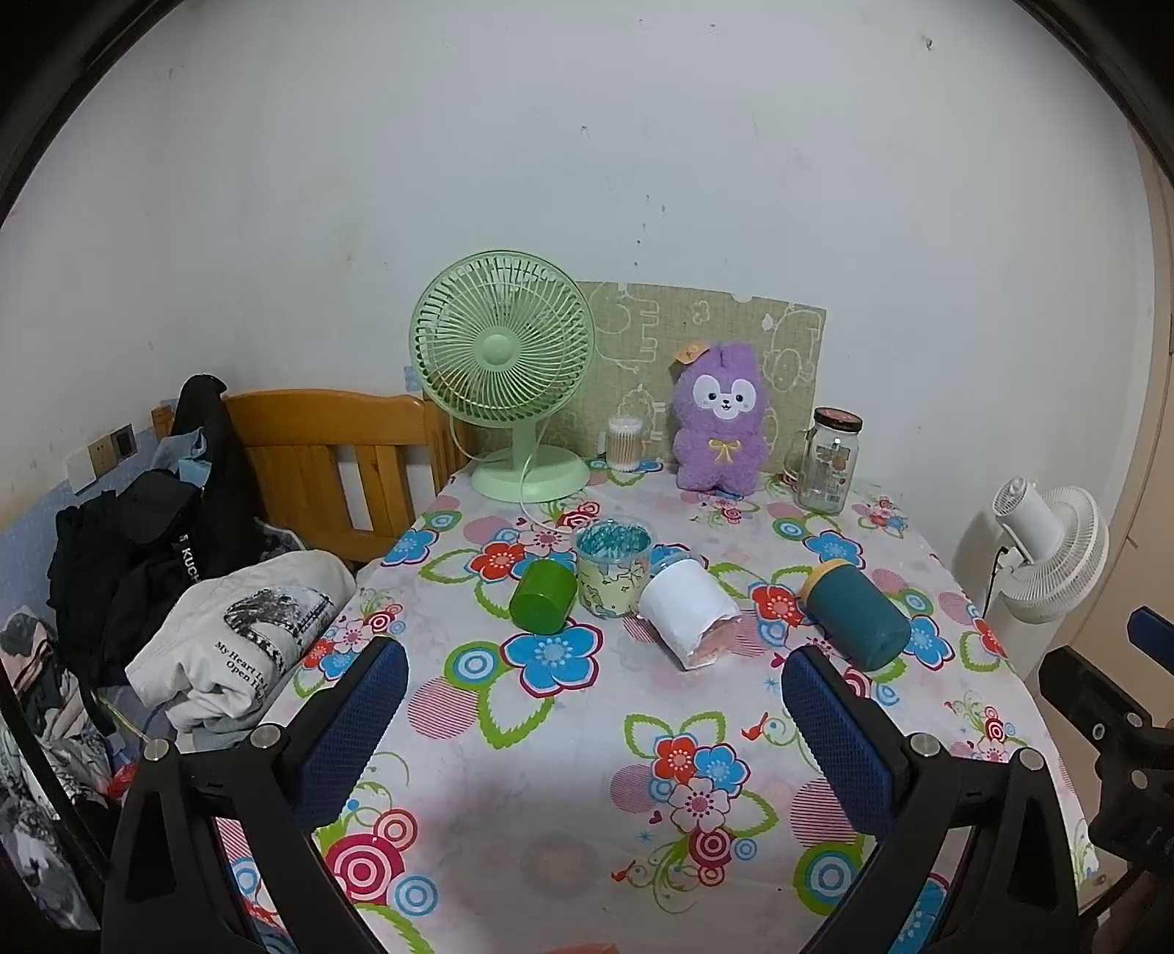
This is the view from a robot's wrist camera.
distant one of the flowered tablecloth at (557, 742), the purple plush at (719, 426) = purple plush
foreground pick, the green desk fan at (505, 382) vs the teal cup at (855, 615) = teal cup
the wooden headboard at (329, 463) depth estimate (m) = 0.785
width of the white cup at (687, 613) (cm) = 6.2
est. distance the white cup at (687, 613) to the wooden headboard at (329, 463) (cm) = 76.3
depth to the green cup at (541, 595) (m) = 0.370
